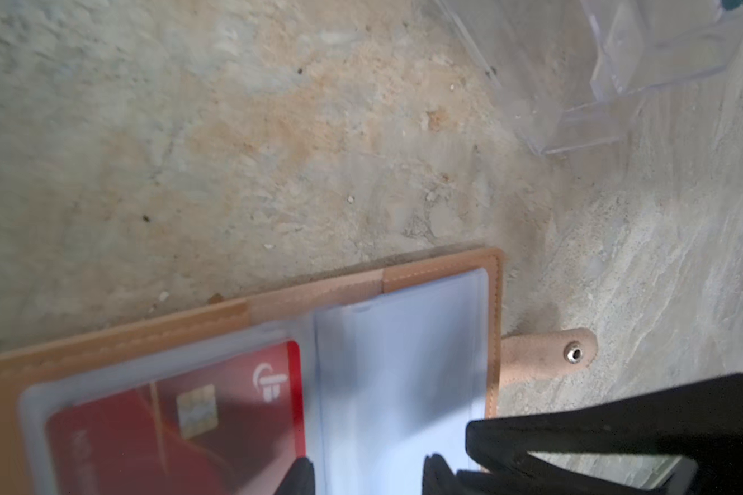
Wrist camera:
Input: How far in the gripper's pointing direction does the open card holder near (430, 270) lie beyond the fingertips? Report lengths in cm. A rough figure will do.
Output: 6 centimeters.
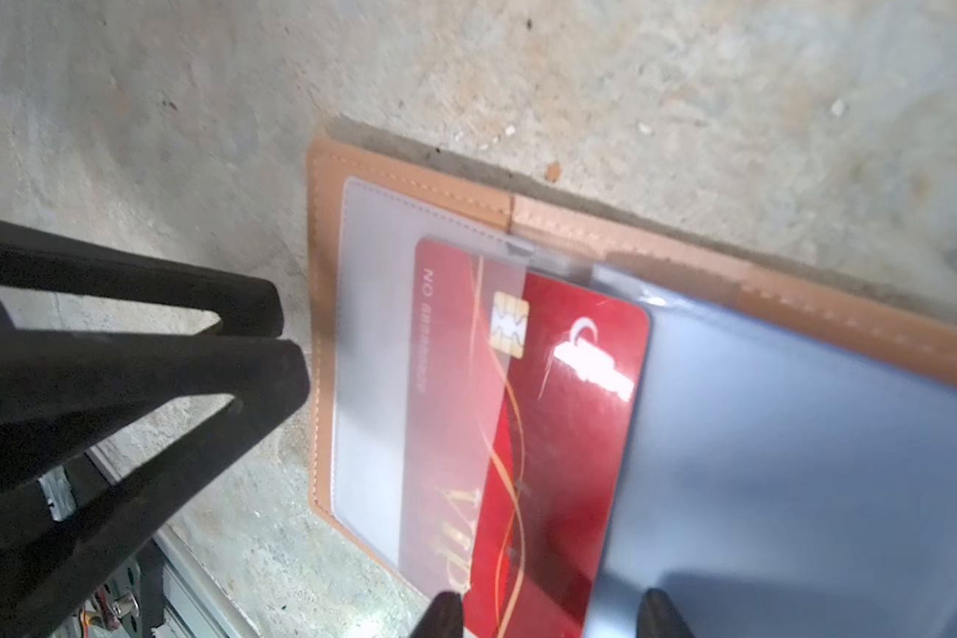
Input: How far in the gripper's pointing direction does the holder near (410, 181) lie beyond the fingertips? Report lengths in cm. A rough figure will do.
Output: 5 centimeters.
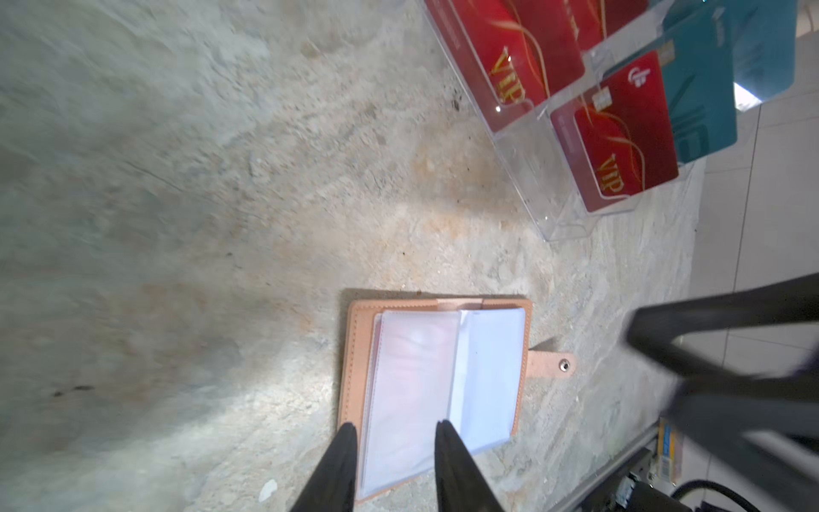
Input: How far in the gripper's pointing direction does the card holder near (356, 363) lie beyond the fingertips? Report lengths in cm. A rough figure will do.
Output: 5 centimeters.
